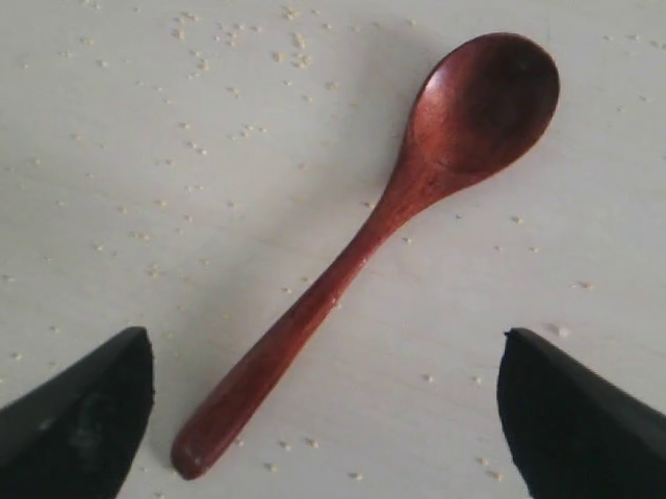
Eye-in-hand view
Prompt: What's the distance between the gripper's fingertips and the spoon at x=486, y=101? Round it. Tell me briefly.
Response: approx 10 cm

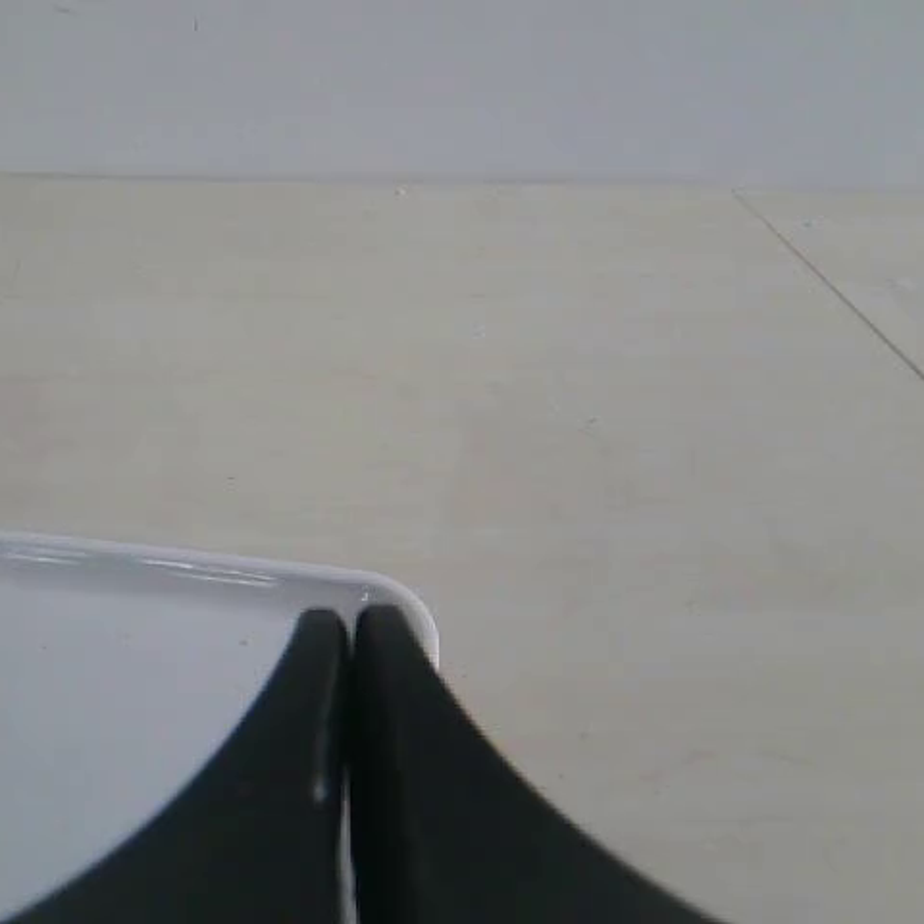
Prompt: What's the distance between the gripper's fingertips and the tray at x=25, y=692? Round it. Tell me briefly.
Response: approx 23 cm

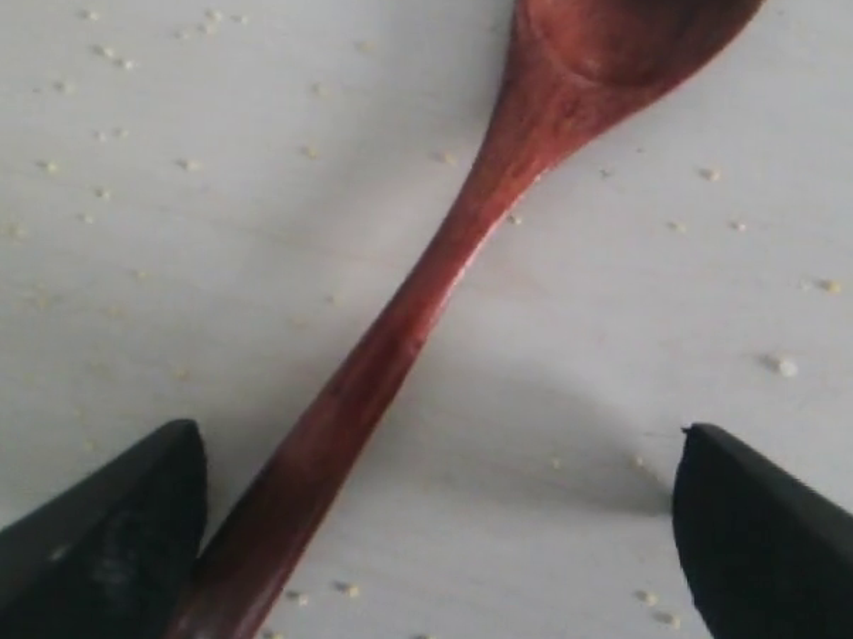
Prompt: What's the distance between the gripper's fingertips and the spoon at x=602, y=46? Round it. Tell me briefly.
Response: approx 8 cm

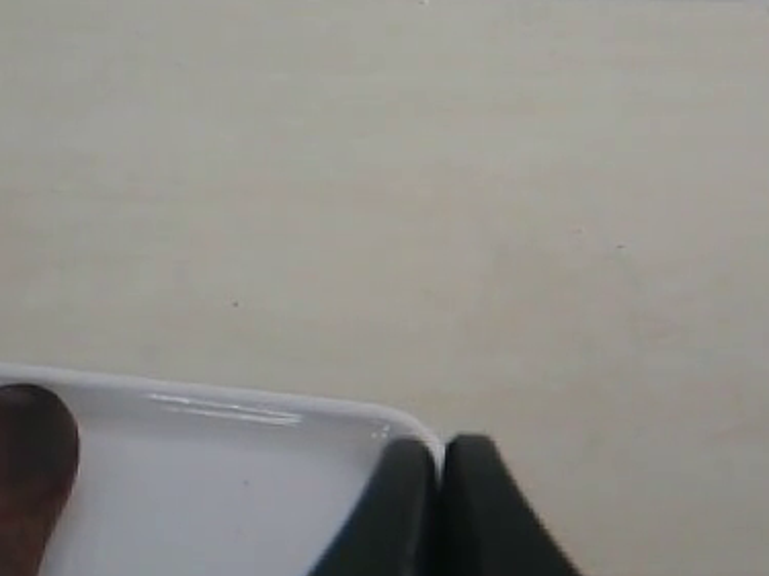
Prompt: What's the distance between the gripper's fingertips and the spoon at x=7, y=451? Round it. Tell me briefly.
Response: approx 24 cm

